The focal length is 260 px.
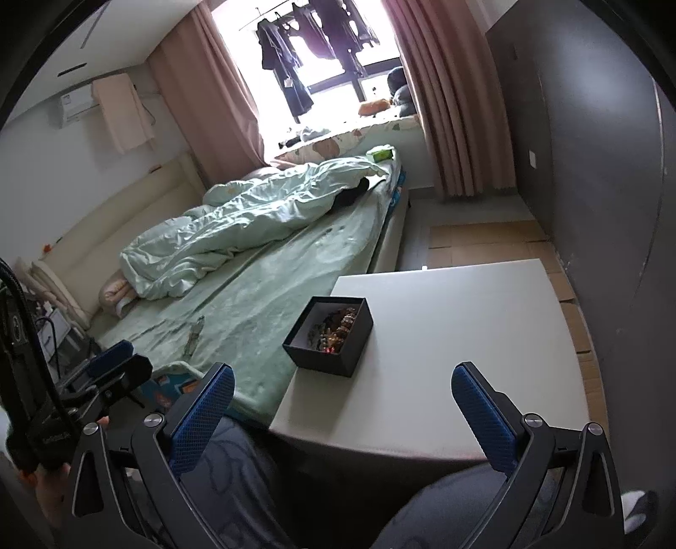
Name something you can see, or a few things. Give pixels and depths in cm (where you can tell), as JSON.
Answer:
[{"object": "black box", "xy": [330, 338]}, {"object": "bed", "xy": [262, 304], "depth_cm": 59.8}]

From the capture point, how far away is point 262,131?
67.74 inches

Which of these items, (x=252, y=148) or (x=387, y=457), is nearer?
(x=387, y=457)

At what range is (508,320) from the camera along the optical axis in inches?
13.26

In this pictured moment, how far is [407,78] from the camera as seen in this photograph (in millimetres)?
1171

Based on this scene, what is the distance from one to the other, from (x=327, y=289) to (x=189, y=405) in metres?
0.50

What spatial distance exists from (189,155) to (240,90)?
95.0cm

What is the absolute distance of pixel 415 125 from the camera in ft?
4.74

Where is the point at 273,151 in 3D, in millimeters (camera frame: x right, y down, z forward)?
(-613, -1259, 2050)

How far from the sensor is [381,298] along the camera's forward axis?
48.2 centimetres

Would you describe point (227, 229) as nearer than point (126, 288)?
Yes

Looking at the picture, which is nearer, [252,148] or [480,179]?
[480,179]

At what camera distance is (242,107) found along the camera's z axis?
5.054ft

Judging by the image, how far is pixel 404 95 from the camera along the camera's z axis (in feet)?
4.49

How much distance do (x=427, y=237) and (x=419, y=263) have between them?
9.70 inches

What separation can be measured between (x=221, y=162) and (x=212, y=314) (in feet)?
6.38

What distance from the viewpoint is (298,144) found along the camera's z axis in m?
2.01

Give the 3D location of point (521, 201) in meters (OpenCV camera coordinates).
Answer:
(1.202, -0.601, 1.359)
